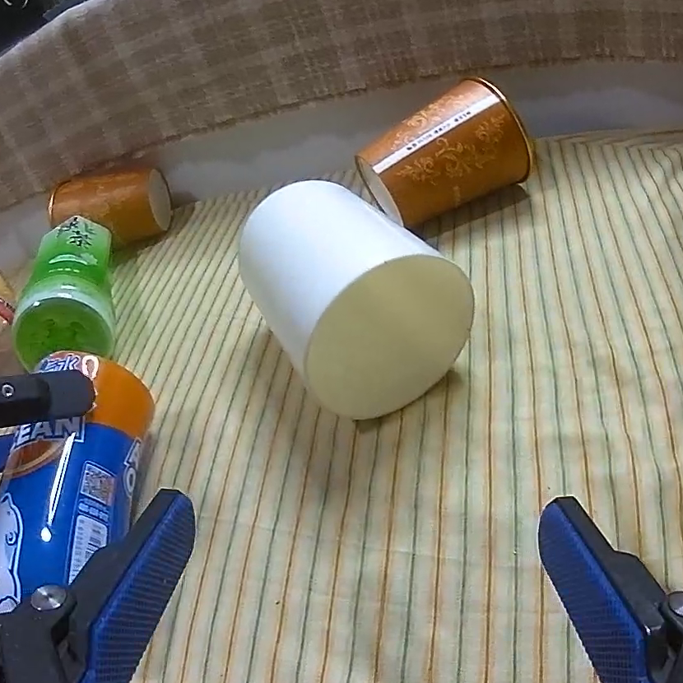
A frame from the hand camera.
object width the white cup ... 64 millimetres.
the white cup len ... 109 millimetres.
viewer distance to the white cup ... 173 millimetres.
Distance (the white cup near column 364, row 307, the striped cloth near column 364, row 667) ... 127 millimetres.
